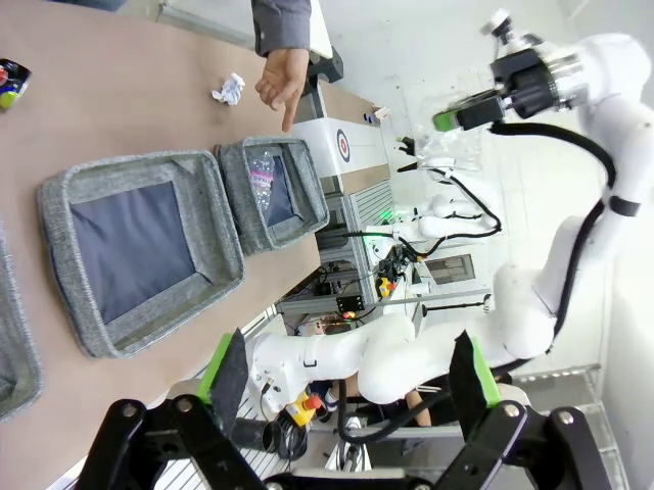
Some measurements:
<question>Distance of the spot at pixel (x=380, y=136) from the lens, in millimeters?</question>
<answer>2400 millimeters</answer>
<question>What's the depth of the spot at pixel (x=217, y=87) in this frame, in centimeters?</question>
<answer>69.1 centimeters</answer>
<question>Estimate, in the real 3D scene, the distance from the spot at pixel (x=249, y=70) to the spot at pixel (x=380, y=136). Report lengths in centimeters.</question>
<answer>170.6 centimeters</answer>
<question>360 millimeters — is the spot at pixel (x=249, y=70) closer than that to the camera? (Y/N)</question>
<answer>N</answer>
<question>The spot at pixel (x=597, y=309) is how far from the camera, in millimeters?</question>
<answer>2465 millimeters</answer>
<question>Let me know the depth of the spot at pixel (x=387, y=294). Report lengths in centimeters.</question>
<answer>204.2 centimeters</answer>
